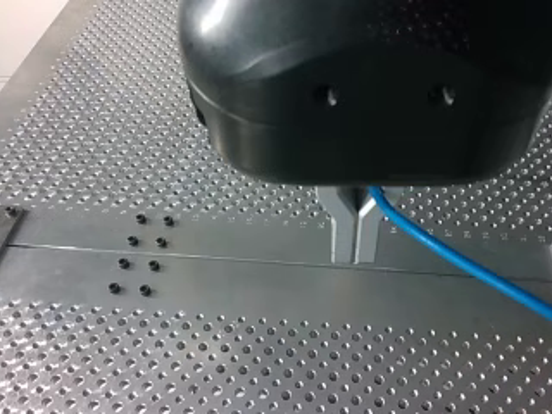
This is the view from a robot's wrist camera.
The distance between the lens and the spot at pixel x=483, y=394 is 17.2 in.
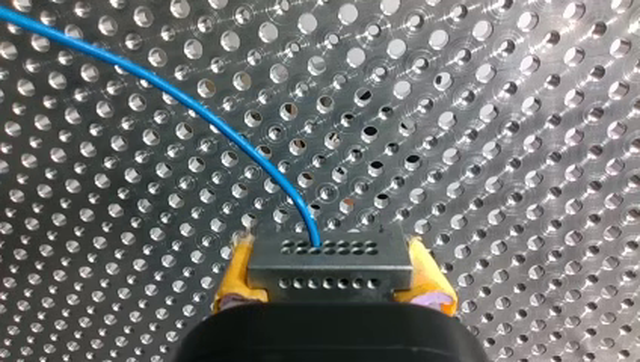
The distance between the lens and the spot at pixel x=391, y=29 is 8.6 in.
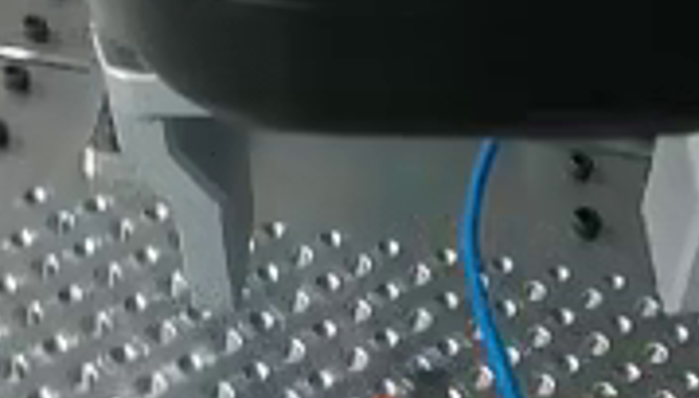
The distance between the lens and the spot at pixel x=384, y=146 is 17.4 in.
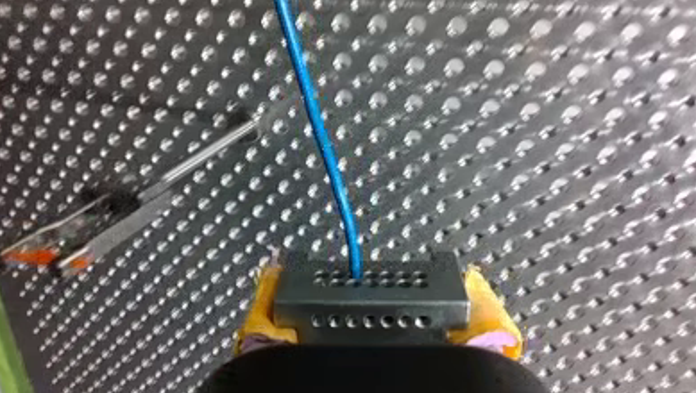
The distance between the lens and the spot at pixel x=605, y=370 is 12.8 in.
